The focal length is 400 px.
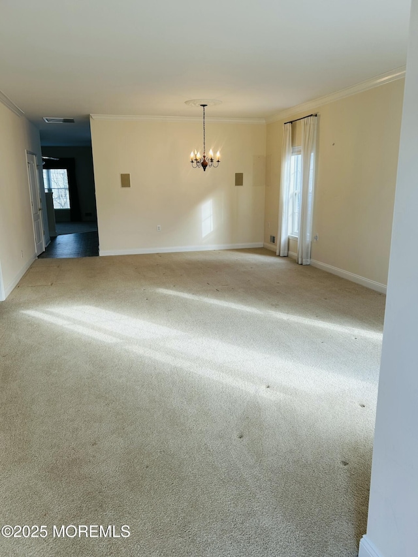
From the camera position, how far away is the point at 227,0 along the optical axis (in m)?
2.89

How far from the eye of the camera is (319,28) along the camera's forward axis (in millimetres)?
3473

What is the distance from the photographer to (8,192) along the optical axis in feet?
19.6

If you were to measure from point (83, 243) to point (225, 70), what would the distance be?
21.1 ft

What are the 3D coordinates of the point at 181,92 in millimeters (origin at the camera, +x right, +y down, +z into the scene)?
(-398, -2669, 5781)

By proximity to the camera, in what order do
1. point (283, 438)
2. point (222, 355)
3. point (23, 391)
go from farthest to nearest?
point (222, 355) → point (23, 391) → point (283, 438)

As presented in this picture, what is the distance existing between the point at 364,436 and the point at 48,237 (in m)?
9.64

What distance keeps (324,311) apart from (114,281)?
3.14 metres

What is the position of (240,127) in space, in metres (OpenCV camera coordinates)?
(0.65, -3.17, 8.43)

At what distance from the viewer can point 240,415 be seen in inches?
103

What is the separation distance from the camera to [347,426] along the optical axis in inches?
97.9

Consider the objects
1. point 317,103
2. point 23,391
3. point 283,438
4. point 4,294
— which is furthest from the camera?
point 317,103

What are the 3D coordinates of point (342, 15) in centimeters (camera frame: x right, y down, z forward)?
(106, -210, 321)

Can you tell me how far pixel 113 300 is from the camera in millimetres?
5152

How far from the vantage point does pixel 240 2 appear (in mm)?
2924

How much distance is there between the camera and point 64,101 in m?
6.20

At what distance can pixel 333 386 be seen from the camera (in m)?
2.96

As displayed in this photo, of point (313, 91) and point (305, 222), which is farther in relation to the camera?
point (305, 222)

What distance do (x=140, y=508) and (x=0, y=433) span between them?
1.11 metres

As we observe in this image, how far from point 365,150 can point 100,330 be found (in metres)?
4.24

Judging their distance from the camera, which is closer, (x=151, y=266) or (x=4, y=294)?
(x=4, y=294)

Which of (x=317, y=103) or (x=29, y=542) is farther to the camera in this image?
(x=317, y=103)

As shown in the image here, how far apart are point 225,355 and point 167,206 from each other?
5.45 metres
